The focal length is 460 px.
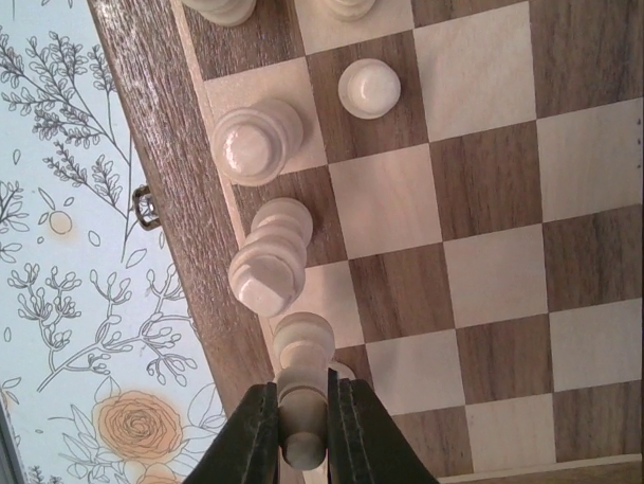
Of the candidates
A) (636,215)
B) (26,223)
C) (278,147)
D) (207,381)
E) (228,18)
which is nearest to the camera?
(278,147)

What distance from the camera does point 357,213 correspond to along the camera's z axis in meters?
0.14

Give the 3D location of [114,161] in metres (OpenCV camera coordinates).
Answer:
(-0.075, -0.029, 0.160)

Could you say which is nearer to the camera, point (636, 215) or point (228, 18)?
point (228, 18)

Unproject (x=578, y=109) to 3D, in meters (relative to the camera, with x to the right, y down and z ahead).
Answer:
(0.071, -0.037, 0.129)

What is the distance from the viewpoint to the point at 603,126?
0.427ft

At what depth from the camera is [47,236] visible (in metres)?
0.17

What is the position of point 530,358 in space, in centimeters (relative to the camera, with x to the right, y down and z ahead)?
(6.9, 3.9, 15.4)

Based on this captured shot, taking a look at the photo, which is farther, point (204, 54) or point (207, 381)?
point (207, 381)

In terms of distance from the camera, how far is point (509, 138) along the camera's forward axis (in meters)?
0.13

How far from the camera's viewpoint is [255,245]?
97 mm

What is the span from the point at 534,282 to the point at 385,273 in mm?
47

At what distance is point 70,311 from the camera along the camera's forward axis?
0.589ft

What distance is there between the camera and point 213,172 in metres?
0.14

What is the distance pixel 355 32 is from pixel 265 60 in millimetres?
26

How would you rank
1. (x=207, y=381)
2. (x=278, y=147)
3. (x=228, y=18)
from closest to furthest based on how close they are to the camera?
1. (x=278, y=147)
2. (x=228, y=18)
3. (x=207, y=381)

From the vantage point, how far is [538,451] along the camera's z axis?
166mm

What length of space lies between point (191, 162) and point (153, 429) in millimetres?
128

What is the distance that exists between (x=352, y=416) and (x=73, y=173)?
0.464ft

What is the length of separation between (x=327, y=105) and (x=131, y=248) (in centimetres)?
9.4

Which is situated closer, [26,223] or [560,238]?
[560,238]

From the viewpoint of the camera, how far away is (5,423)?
0.660 feet

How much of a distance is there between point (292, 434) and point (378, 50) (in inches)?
3.99
